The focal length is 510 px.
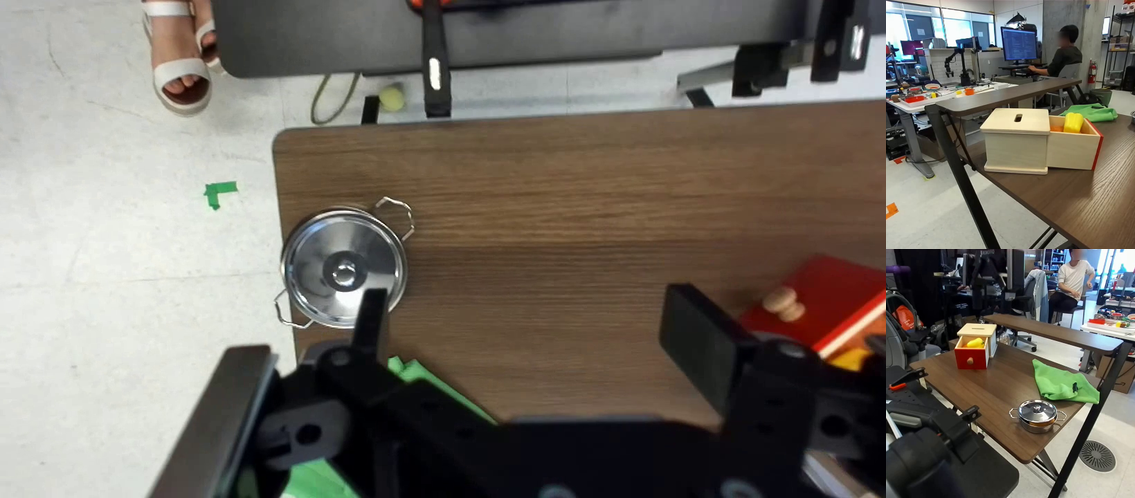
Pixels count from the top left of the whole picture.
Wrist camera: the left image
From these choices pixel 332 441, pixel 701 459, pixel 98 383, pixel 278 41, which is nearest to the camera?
pixel 701 459

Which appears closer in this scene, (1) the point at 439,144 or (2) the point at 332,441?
(2) the point at 332,441

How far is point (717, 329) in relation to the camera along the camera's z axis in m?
0.131

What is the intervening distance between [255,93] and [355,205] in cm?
84.4

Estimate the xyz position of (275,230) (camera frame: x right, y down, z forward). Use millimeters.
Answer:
(-406, -51, 1214)

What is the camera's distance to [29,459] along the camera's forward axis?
139.2 centimetres

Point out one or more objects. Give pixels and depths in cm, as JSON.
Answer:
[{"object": "brown wood-grain table", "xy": [555, 207], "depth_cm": 42.9}]

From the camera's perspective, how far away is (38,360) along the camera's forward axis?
1.315m

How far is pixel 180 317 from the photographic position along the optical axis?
1.277 metres

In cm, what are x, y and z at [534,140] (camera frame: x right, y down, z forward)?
(7.3, -9.2, 41.9)

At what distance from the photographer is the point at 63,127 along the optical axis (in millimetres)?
1170

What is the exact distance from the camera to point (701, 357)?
0.139 metres

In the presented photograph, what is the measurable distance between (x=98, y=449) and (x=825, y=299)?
1659mm

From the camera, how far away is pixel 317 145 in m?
0.428

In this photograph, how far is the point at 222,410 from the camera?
9.4 cm

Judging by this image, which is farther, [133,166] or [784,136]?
[133,166]

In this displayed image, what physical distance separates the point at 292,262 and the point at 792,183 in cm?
41.4

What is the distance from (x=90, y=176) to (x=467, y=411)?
140.5 cm
